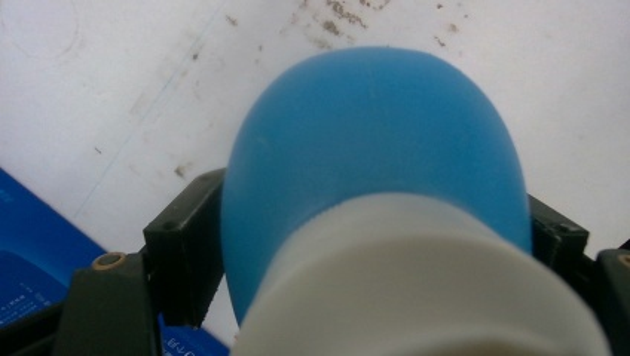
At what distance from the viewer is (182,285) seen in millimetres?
83

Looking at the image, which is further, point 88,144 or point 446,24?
point 88,144

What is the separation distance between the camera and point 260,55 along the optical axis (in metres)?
0.199

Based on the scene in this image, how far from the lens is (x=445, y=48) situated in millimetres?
193

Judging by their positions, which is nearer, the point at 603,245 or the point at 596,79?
the point at 596,79

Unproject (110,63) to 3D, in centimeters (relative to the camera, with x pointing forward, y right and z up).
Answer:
(20.4, -13.1, 7.4)

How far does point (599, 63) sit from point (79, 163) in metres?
0.338

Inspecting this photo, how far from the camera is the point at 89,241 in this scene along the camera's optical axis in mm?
229

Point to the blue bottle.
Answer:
[372, 149]

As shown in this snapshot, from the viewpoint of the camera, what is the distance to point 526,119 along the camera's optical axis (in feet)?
0.657

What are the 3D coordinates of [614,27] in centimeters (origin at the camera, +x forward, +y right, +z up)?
(18.7, 17.4, 8.8)

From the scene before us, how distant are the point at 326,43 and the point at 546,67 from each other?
0.134 m

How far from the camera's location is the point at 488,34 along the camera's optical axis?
19.0 cm

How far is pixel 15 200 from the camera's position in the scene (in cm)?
21.2

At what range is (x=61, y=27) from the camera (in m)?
0.201

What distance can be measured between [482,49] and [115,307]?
217 millimetres

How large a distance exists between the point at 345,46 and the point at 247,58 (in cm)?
6.1
